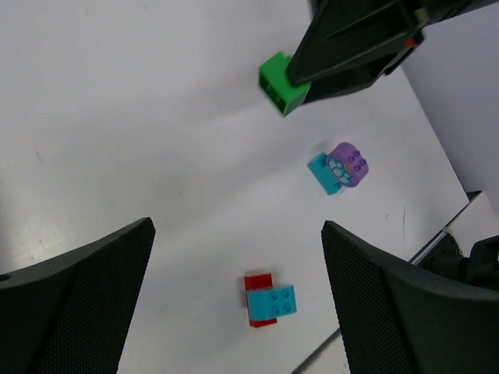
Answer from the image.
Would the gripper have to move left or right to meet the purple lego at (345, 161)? Hmm, right.
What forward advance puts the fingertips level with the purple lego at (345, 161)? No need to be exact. 9 in ahead.
